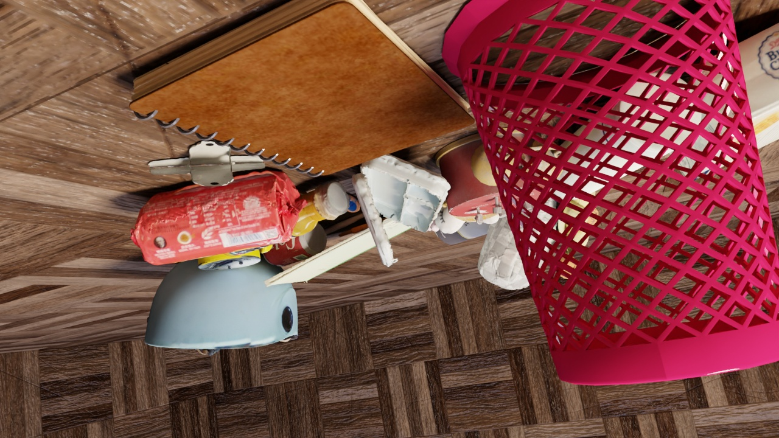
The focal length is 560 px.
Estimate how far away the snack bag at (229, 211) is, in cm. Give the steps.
Edges: (131, 239), (306, 202)
Actual size ≈ 18.3 cm
Size in the image = √((306 - 131)² + (239 - 202)²) = 179 px
Distance from the camera = focal length × actual size / size in the image = 560 × 18.3 / 179 = 57.3 cm
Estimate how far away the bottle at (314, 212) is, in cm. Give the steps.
Edges: (231, 254), (351, 199)
Actual size ≈ 15.7 cm
Size in the image = √((351 - 231)² + (254 - 199)²) = 132 px
Distance from the camera = focal length × actual size / size in the image = 560 × 15.7 / 132 = 66.6 cm
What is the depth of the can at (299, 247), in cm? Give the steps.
Edges: (268, 262), (326, 233)
Actual size ≈ 9.6 cm
Size in the image = √((326 - 268)² + (262 - 233)²) = 65 px
Distance from the camera = focal length × actual size / size in the image = 560 × 9.6 / 65 = 82.7 cm
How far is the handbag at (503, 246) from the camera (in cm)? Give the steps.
Edges: (573, 198), (508, 289)
Actual size ≈ 14.5 cm
Size in the image = √((573 - 508)² + (289 - 198)²) = 112 px
Distance from the camera = focal length × actual size / size in the image = 560 × 14.5 / 112 = 72.5 cm
